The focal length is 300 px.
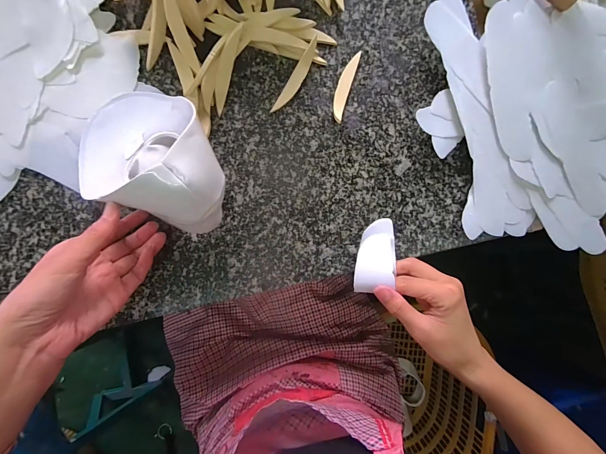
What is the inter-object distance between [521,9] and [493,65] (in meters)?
0.07

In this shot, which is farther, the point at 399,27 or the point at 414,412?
the point at 414,412

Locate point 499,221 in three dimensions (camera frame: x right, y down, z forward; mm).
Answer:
(218, -6, 336)

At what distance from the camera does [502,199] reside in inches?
13.14

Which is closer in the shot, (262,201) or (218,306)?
(262,201)

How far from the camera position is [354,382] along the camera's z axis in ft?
1.47

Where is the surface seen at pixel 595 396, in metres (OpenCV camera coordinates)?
(0.810, 0.470, 0.848)

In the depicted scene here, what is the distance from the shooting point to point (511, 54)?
0.31 m

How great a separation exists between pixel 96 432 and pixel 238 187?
103.4 cm

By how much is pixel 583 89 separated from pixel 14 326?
56.4 centimetres

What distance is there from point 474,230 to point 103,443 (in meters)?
1.20

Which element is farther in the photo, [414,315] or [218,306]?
[218,306]

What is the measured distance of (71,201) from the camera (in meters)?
0.33

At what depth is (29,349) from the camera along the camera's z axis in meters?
0.22

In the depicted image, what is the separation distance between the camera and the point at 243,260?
1.111 feet

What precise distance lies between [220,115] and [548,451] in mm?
483

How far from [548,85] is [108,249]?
1.596ft

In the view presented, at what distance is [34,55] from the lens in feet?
1.03

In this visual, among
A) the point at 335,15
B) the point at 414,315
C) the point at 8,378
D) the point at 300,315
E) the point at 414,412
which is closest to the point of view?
the point at 8,378

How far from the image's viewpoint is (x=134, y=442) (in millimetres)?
1040

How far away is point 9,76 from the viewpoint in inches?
12.33

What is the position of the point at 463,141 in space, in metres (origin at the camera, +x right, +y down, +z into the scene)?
(0.177, -0.095, 0.332)

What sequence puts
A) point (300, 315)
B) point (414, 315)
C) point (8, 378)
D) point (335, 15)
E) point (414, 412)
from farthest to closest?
point (414, 412)
point (300, 315)
point (335, 15)
point (414, 315)
point (8, 378)
